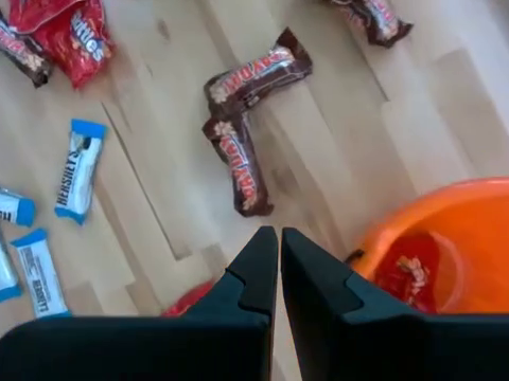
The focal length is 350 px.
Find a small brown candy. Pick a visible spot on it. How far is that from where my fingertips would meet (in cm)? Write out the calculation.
Where the fingertips would meet: at (286, 247), depth ≈ 10.9 cm
Small brown candy: at (241, 86), depth ≈ 28.4 cm
Forward = object depth - fingertip depth = 28.4 - 10.9 = 17.5 cm
Right of the fingertips ≈ -2.0 cm
Down from the fingertips ≈ -10.3 cm
Distance = √(forward² + right² + down²) = √(17.5² + (-2.0)² + (-10.3)²) = 20.4 cm
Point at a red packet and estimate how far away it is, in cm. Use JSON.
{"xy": [65, 22], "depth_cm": 31.5}
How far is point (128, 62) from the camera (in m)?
0.319
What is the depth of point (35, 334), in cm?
3.3
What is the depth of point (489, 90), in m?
0.286
